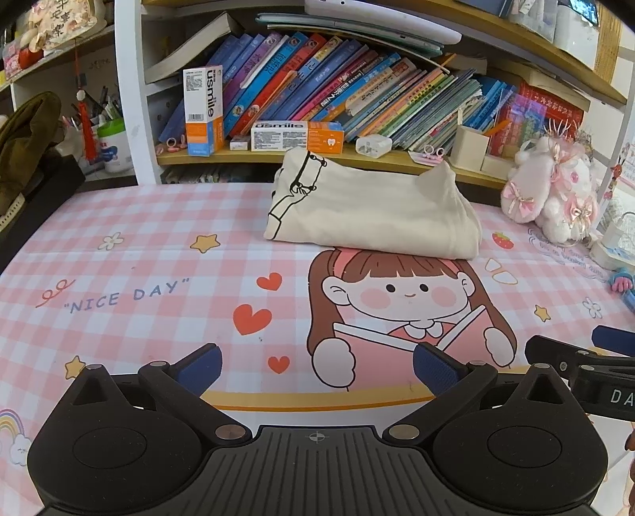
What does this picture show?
A black robotic gripper reaches over a desk with a pink checked cover, where a rolled or folded piece of cream fabric lies in front of shelves full of books.
Give me the range from the camera to the point at pixel (x=373, y=214). In m, please. Tell me briefly.
Around 0.315 m.
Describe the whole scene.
A desk is covered with a pink and white checked sheet printed with a cartoon girl, hearts and stars, and a folded cream fabric item rests on it. Behind it are shelves holding a row of colourful books and a few small boxes, with white and pink plush toys to the right. Black gripper parts with dark blue tips fill the foreground, and part of another black device shows at the right edge.
What depth would a depth sensor at the camera report for the surface at (x=530, y=66)? In m, please. Tell me briefly.
About 0.353 m from the camera.
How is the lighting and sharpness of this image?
Bright, even light and mostly sharp
What's the camera depth reading for the mat at pixel (x=159, y=254)? In m, please. Tell me briefly.
I'd estimate 0.305 m.
Is the surface at (x=456, y=386) at less than 0.033 m from the camera?
No
